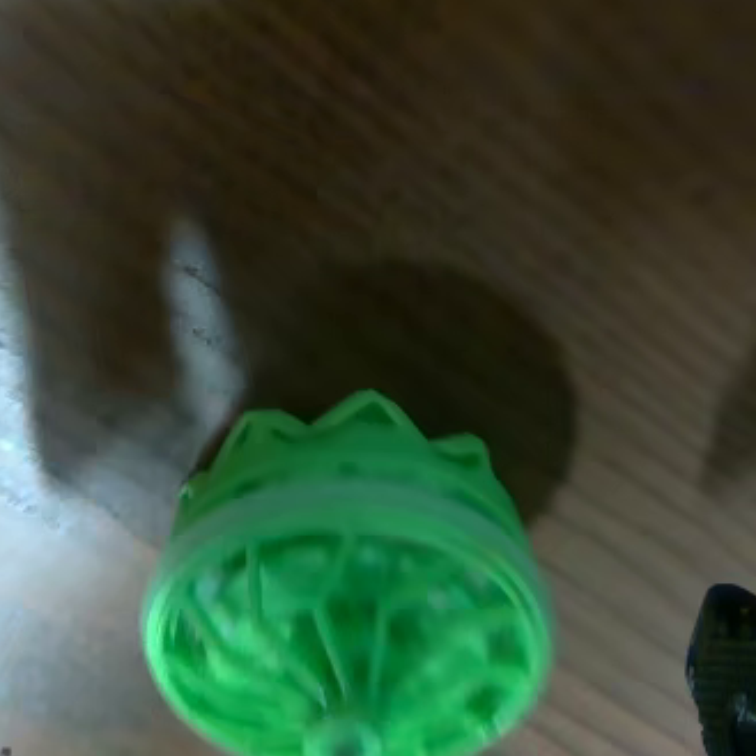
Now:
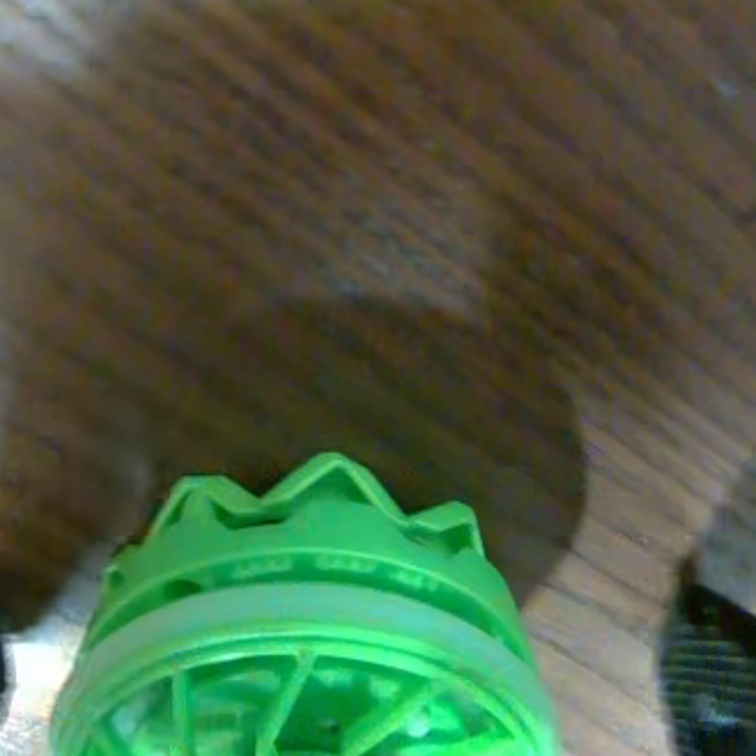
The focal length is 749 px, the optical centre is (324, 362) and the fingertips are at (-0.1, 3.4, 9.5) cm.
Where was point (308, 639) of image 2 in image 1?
[351, 515]
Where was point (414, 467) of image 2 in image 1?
[436, 407]
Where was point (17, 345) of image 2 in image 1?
[116, 293]
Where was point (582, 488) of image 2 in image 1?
[572, 425]
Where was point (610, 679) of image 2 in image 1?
[604, 604]
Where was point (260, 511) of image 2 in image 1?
[310, 433]
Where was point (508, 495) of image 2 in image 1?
[512, 432]
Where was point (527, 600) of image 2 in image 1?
[531, 525]
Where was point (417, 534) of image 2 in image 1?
[438, 455]
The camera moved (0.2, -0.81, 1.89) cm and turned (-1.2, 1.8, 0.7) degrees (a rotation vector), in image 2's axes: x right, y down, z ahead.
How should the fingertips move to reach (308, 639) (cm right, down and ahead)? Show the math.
Same point in image 1: (351, 515)
Lens distortion: small
Without the rotation = (351, 515) rotated by (1.2, -1.8, -0.7) degrees = (329, 498)
Parallax in y = 498 - 639 = -141 px
Pixels from centre = 498 - 362 = 136 px
Depth = (focal length · move down - pixels from centre · move ahead) / parallax = (749 · (-0.81) - 136 · 1.89) / (-141) = (-606.69 - 257.04) / (-141) = -863.73 / (-141) = 6.1 cm
Right of the camera = (x - centre x) · depth / focal length = (308 - 324) · 6.1 / 749 = -0.1 cm
Down from the camera = (y - centre y) · depth / focal length = (639 - 362) · 6.1 / 749 = 2.3 cm
Offset = (right, down, depth) - fingertips = (-0.1, 2.3, 6.1) - (-0.1, 3.4, 9.5) = (0.0, -1.1, -3.4) cm
Between the fingers? no
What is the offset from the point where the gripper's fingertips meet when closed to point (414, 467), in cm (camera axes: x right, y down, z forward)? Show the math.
Same point in image 1: (436, 407)
Lens distortion: small
Without the rotation = (436, 407) rotated by (1.2, -1.8, -0.7) degrees = (412, 390)
Parallax in y = 390 - 467 = -77 px
Pixels from centre = 390 - 362 = 28 px
Depth = (focal length · move down - pixels from centre · move ahead) / parallax = (749 · (-0.81) - 28 · 1.89) / (-77) = (-606.69 - 52.92) / (-77) = -659.61 / (-77) = 8.6 cm
Right of the camera = (x - centre x) · depth / focal length = (414 - 324) · 8.6 / 749 = 1.0 cm
Down from the camera = (y - centre y) · depth / focal length = (467 - 362) · 8.6 / 749 = 1.2 cm
Offset = (right, down, depth) - fingertips = (1.0, 1.2, 8.6) - (-0.1, 3.4, 9.5) = (1.1, -2.2, -0.9) cm
Between the fingers? no
